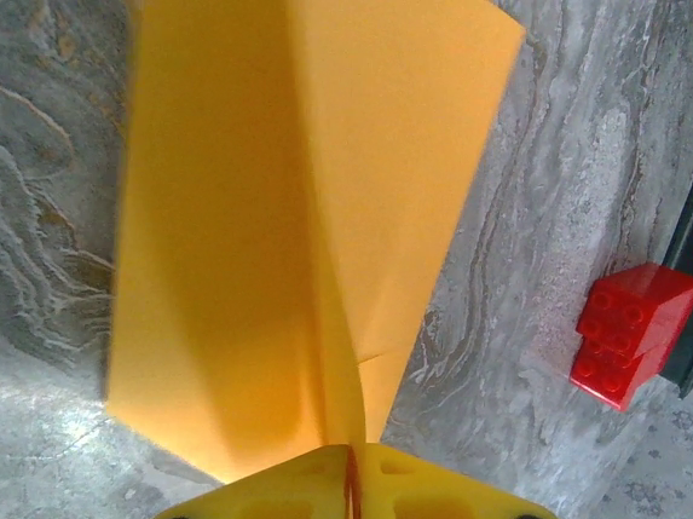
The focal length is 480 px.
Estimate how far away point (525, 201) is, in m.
0.169
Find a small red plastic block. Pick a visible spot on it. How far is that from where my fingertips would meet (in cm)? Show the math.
Where the fingertips would meet: pixel (351, 469), depth ≈ 9.3 cm
Small red plastic block: pixel (606, 374), depth ≈ 26.9 cm
Forward = object depth − fingertip depth = 26.9 − 9.3 = 17.6 cm
Right of the fingertips ≈ 14.8 cm
Down from the fingertips ≈ 1.3 cm
Straight-line distance = √(forward² + right² + down²) = √(17.6² + 14.8² + 1.3²) = 23.0 cm
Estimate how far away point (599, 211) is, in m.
0.214
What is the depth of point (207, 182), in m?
0.089
